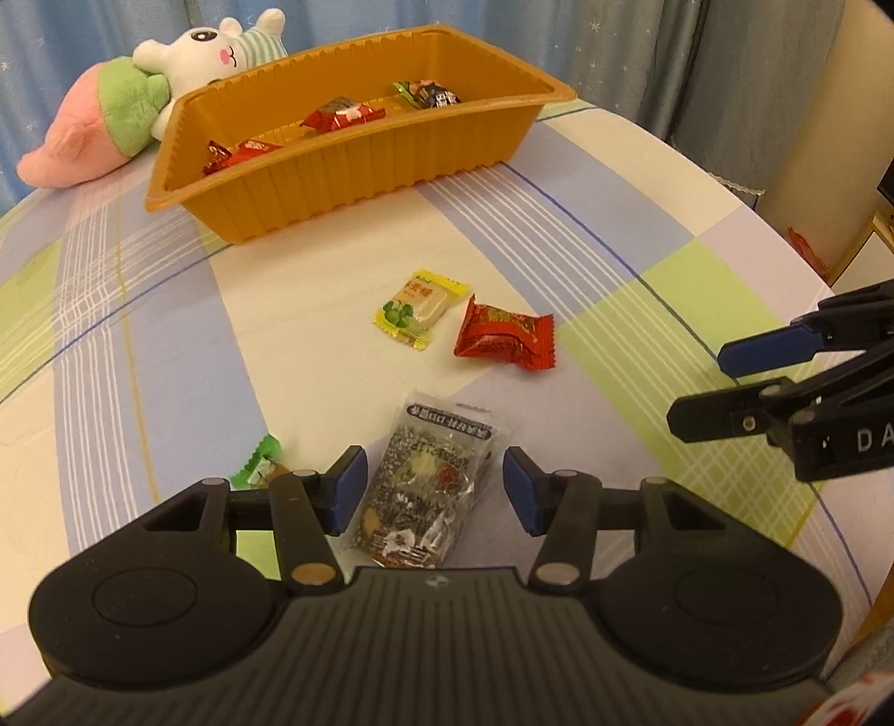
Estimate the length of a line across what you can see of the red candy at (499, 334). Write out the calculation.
Physical span ~ 4.5 cm
Opposite edges: (462, 325), (553, 348)
Span in pixels = sqrt((553 - 462)**2 + (348 - 325)**2) = 94 px
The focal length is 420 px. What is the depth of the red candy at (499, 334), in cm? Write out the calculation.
Distance = focal length * physical span / span in pixels = 420 * 4.5 / 94 = 20.1 cm
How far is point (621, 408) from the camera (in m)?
0.19
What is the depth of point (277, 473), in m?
0.16
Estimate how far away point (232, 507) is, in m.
0.08
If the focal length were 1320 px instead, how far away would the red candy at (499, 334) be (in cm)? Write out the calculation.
Distance = focal length * physical span / span in pixels = 1320 * 4.5 / 94 = 63.2 cm
